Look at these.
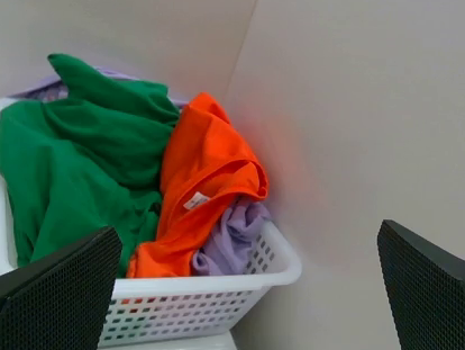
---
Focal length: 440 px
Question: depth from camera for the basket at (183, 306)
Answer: The basket at (183, 306) has a depth from the camera of 376 mm.

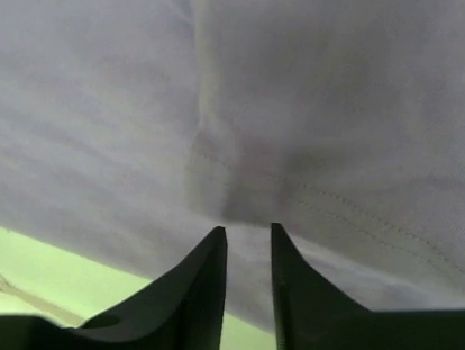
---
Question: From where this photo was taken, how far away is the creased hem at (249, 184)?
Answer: Seen from the camera, the creased hem at (249, 184) lies at a depth of 163 mm.

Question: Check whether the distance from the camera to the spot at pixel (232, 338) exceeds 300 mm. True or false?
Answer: False.

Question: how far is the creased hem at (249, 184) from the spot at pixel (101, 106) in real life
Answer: The segment joining the spot at pixel (101, 106) and the creased hem at (249, 184) has a length of 72 mm.

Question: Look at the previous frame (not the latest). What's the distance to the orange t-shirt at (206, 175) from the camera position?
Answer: The depth of the orange t-shirt at (206, 175) is 473 mm.

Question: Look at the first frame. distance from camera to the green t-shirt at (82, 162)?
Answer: The camera is separated from the green t-shirt at (82, 162) by 457 mm.

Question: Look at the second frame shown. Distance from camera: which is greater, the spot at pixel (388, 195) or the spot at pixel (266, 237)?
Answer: Between the spot at pixel (388, 195) and the spot at pixel (266, 237), the greater distance from the camera belongs to the spot at pixel (266, 237).

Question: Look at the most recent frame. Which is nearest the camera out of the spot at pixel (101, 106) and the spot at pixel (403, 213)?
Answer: Checking the spot at pixel (101, 106) against the spot at pixel (403, 213), the one with less depth is the spot at pixel (403, 213).

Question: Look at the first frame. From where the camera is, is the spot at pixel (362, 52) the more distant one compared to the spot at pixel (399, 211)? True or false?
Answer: True.

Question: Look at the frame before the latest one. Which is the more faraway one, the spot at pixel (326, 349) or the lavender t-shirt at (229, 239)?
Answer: Between the spot at pixel (326, 349) and the lavender t-shirt at (229, 239), the more distant from the lens is the lavender t-shirt at (229, 239).

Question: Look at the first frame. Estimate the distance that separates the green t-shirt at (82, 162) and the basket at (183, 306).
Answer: The green t-shirt at (82, 162) and the basket at (183, 306) are 184 mm apart.

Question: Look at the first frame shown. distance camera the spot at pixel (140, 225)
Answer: From where the picture was taken, the spot at pixel (140, 225) is about 498 mm away.

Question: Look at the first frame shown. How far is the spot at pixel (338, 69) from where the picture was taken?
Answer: The spot at pixel (338, 69) appears at a camera distance of 432 mm.

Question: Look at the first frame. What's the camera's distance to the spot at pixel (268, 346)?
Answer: The distance from the camera to the spot at pixel (268, 346) comes out to 455 mm.

